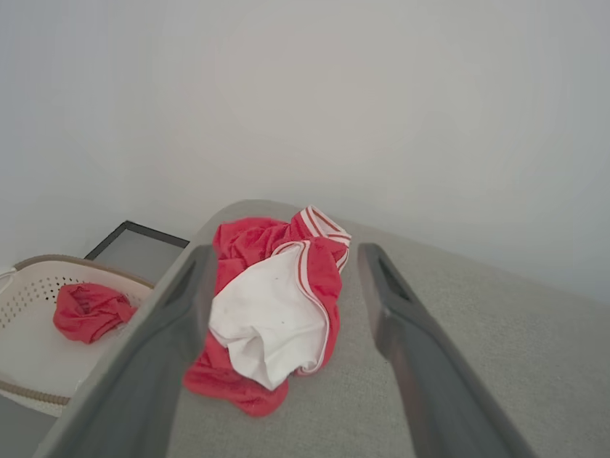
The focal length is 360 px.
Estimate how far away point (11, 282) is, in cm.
63.3
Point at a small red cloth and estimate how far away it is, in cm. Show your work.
Location: (92, 307)
Endpoints: (86, 343), (101, 285)
Span in the image = sqrt((101 - 86)^2 + (343 - 285)^2) = 60 px
True span: about 10.7 cm
Depth = focal length * true span / span in the image = 360 * 10.7 / 60 = 64.2 cm
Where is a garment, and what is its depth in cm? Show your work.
Location: (282, 258)
Endpoints: (248, 414), (288, 223)
Span in the image = sqrt((288 - 248)^2 + (414 - 223)^2) = 195 px
True span: about 20.2 cm
Depth = focal length * true span / span in the image = 360 * 20.2 / 195 = 37.3 cm
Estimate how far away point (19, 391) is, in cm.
52.3
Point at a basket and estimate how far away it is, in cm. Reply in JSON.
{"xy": [8, 347], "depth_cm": 59.1}
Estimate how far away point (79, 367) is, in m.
0.584
